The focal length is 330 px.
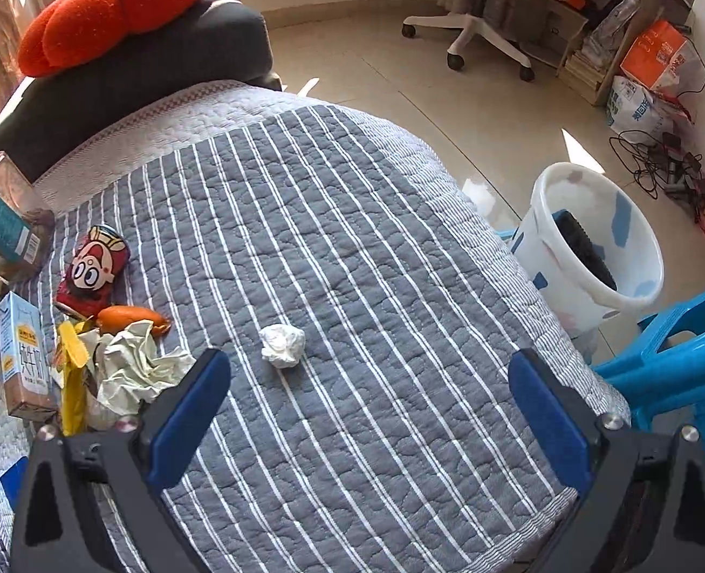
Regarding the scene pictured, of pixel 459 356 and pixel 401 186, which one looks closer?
pixel 459 356

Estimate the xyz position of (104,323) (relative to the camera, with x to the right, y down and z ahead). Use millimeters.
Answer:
(-208, 36, 221)

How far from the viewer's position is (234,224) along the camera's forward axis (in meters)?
0.29

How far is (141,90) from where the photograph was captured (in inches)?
13.84

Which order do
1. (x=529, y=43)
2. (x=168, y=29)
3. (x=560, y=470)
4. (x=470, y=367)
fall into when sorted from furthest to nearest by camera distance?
1. (x=529, y=43)
2. (x=168, y=29)
3. (x=470, y=367)
4. (x=560, y=470)

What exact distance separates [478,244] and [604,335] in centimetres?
49.5

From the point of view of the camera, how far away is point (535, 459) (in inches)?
8.10

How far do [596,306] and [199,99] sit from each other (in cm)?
55.2

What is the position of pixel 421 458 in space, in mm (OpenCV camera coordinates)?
(48, 125, 213)

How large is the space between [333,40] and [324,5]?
321mm

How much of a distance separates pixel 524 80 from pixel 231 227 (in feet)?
4.22

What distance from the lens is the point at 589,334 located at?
1.328ft

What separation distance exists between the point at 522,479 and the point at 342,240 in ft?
0.83

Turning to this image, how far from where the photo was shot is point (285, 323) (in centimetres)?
25.4

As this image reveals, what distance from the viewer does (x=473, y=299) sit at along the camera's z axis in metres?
0.27

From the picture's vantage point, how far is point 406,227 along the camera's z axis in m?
0.30

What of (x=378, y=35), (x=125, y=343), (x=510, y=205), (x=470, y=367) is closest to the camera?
(x=125, y=343)

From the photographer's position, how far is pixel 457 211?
0.30 meters

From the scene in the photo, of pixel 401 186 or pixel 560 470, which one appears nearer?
pixel 560 470

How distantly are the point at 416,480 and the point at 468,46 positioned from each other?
1537 millimetres

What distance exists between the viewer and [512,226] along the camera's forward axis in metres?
0.65

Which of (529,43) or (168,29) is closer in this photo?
(168,29)

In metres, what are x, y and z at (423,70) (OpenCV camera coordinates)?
(0.240, -0.737, 0.944)
